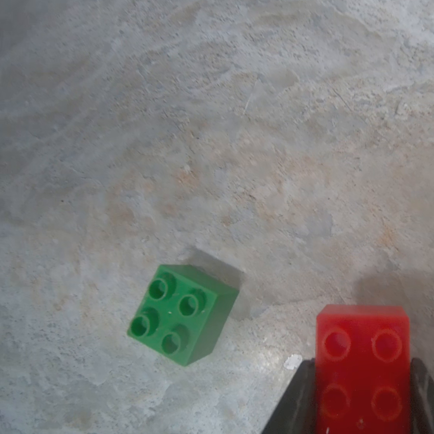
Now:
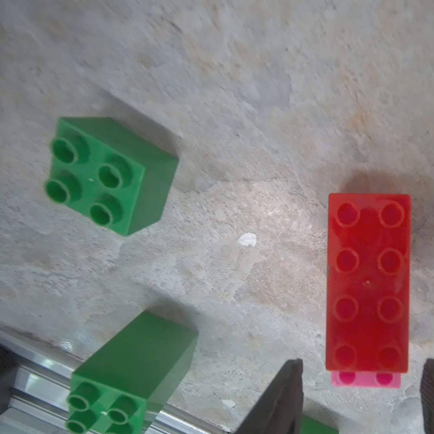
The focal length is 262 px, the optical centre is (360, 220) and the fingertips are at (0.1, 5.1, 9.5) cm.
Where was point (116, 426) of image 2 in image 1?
out of view
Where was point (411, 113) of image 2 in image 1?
[427, 226]
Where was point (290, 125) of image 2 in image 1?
[332, 249]
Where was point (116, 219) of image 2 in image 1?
[183, 346]
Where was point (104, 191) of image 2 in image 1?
[178, 321]
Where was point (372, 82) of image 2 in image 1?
[393, 210]
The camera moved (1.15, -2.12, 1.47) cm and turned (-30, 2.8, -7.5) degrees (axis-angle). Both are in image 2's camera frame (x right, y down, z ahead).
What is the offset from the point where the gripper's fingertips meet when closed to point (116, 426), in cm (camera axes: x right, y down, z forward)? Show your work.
Match in image 1: out of view, so can't triangulate
Estimated depth ≈ 12.3 cm
Right of the camera ≈ -11.5 cm
Down from the camera ≈ 9.0 cm
From the fingertips = (right, down, depth) - fingertips = (-11.5, 9.0, 12.3) - (0.1, 5.1, 9.5) = (-11.6, 3.9, 2.8) cm
Between the fingers? no
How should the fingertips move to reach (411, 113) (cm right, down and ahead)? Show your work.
Match in image 1: (427, 226)
Lens distortion: small, but non-square pixels can throw off triangulation
Estimated depth ≈ 10.8 cm
Right of the camera ≈ 2.1 cm
Down from the camera ≈ -4.1 cm
From the fingertips = (right, down, depth) - fingertips = (2.1, -4.1, 10.8) - (0.1, 5.1, 9.5) = (2.0, -9.2, 1.3) cm
Between the fingers? no
